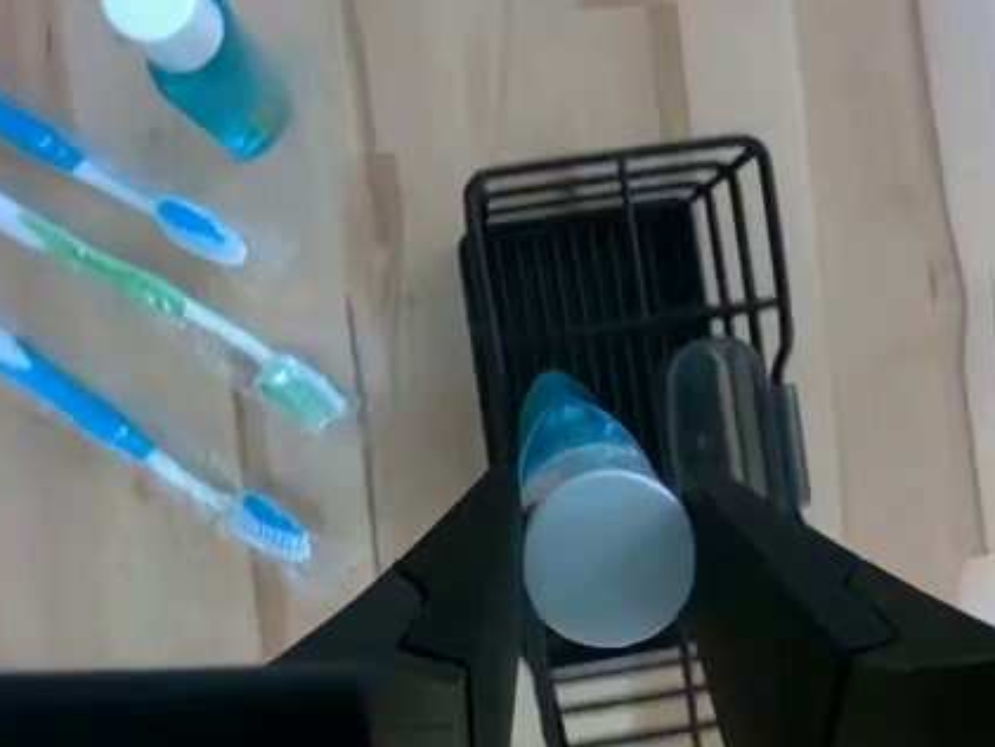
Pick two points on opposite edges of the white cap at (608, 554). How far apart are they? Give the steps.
Actual size ≈ 2.2 cm
Opposite edges: (608, 469), (608, 646)
Size in pixels = 646 − 469 = 177 px
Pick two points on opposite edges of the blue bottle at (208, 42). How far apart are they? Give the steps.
Actual size ≈ 2.9 cm
Opposite edges: (155, 81), (237, 21)
Size in pixels = √((237 − 155)² + (81 − 21)²) = 102 px
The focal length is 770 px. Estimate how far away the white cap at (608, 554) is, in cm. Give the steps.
Depth = focal length × actual size ÷ size in pixels = 770 × 2.2 ÷ 177 = 9.6 cm
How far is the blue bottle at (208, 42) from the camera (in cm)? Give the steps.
Depth = focal length × actual size ÷ size in pixels = 770 × 2.9 ÷ 102 = 21.9 cm
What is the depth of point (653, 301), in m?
0.275
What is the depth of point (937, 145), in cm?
29.0
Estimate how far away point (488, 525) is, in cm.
8.5
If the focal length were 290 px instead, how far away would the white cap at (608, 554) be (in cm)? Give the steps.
Depth = focal length × actual size ÷ size in pixels = 290 × 2.2 ÷ 177 = 3.6 cm
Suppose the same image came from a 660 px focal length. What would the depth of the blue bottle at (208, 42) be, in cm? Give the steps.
Depth = focal length × actual size ÷ size in pixels = 660 × 2.9 ÷ 102 = 18.8 cm
